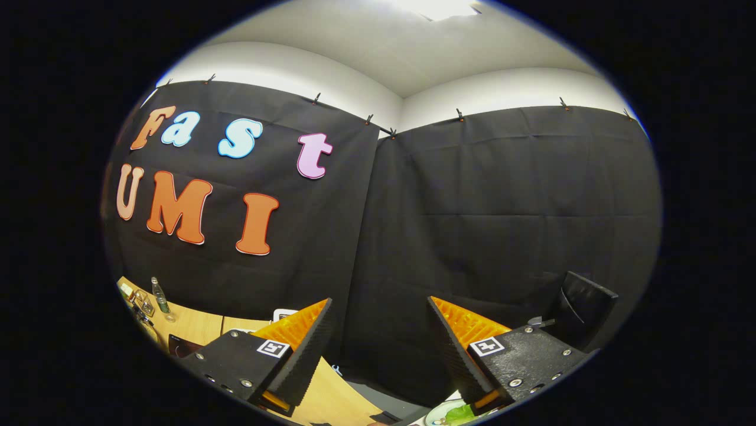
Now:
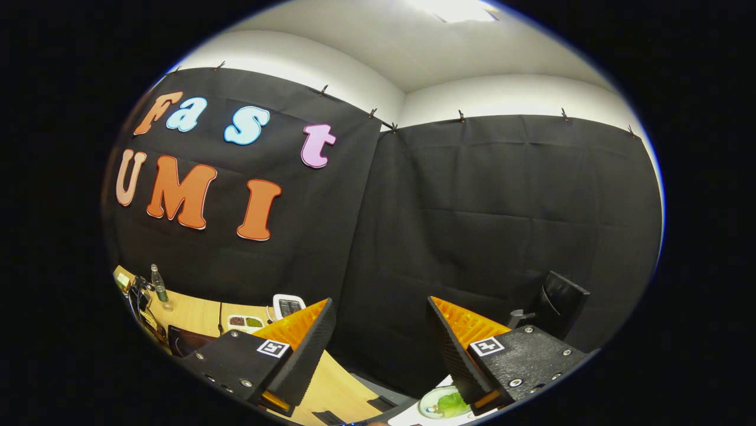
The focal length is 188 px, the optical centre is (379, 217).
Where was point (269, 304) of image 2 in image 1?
[271, 318]
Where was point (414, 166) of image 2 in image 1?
[415, 170]
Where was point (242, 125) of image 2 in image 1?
[235, 138]
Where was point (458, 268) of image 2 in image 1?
[469, 276]
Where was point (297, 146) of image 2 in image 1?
[292, 157]
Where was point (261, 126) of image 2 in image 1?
[254, 139]
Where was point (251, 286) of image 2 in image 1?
[253, 301]
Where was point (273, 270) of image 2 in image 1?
[275, 284]
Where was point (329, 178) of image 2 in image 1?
[328, 189]
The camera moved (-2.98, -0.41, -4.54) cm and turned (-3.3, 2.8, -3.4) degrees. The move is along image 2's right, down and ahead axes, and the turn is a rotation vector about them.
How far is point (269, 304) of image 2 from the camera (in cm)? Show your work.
Match in image 1: (271, 318)
Lens distortion: too large to triangulate
Depth by eye ≈ 75.2 cm
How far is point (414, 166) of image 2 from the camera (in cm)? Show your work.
Match in image 1: (415, 170)
Lens distortion: too large to triangulate
Depth by eye ≈ 91.8 cm
